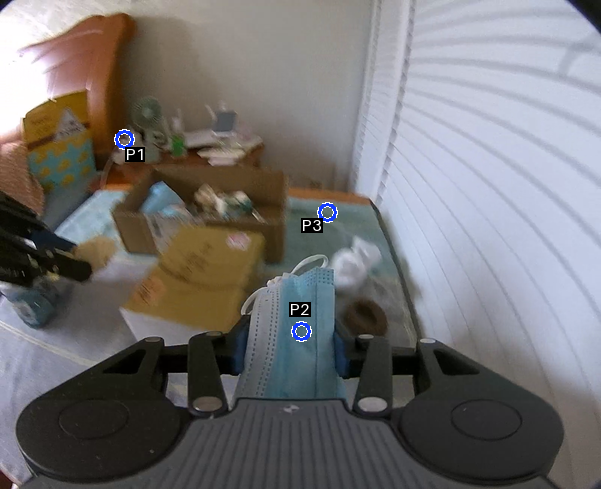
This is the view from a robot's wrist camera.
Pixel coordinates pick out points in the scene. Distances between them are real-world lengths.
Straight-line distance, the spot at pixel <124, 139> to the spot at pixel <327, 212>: 78.6 centimeters.
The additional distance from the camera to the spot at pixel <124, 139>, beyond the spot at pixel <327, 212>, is 32.8 centimeters.
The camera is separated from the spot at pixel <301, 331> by 12.2 centimeters.
